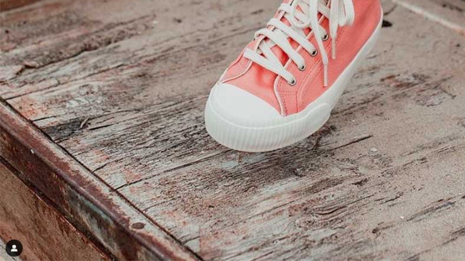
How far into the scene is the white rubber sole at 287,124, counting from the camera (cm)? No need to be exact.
166

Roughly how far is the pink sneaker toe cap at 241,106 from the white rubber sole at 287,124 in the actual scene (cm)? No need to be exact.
6

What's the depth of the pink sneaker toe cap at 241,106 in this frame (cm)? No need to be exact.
165

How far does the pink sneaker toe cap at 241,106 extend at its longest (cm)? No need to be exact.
9

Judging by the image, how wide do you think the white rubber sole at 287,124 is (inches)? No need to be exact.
5

